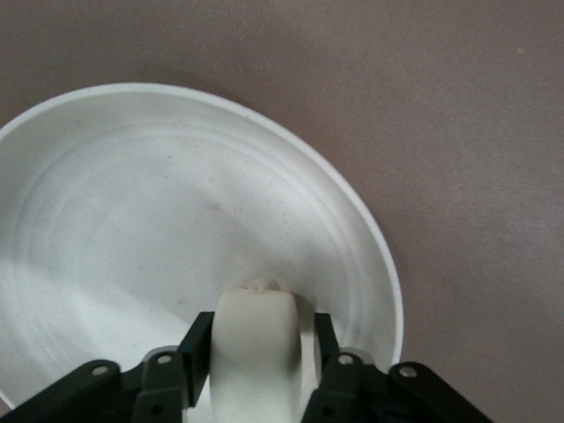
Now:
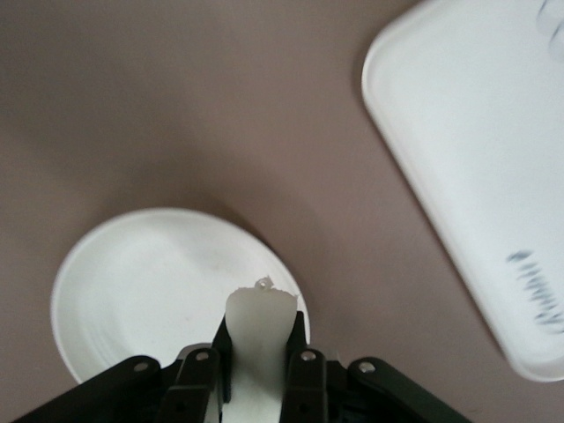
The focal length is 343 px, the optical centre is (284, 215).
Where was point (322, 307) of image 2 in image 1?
[411, 266]
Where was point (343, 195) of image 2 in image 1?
[440, 38]
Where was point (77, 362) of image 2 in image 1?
[20, 386]
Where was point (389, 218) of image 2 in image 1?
[539, 74]
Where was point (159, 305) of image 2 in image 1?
[134, 286]
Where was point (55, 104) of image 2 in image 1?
out of view
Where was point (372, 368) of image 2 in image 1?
on the gripper
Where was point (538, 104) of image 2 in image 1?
out of view
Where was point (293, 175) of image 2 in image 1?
[337, 12]
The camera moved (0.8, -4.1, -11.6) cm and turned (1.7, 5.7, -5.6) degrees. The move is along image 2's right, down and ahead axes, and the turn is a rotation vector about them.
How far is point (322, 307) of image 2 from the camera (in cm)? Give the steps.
Match in image 1: (411, 266)
Lens distortion: small
Without the rotation = (411, 266) rotated by (-1.7, -5.7, 5.6) degrees = (368, 285)
Parallax in x = 368 - 322 = 46 px
Pixels from centre = 368 - 284 = 84 px
Depth = (focal length * move right - pixels from centre * move ahead) / parallax = (343 * 0.8 - 84 * (-11.6)) / 46 = (274.4 - (-974.4)) / 46 = 1248.8 / 46 = 27.1 cm
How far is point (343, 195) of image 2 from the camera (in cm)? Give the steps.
Match in image 1: (440, 38)
Lens distortion: small
Without the rotation = (440, 38) rotated by (-1.7, -5.7, 5.6) degrees = (414, 71)
Parallax in y = 71 - 195 = -124 px
Pixels from centre = 71 - 215 = -144 px
Depth = (focal length * move down - pixels from centre * move ahead) / parallax = (343 * (-4.1) - (-144) * (-11.6)) / (-124) = (-1406.3 - 1670.4) / (-124) = -3076.7 / (-124) = 24.8 cm
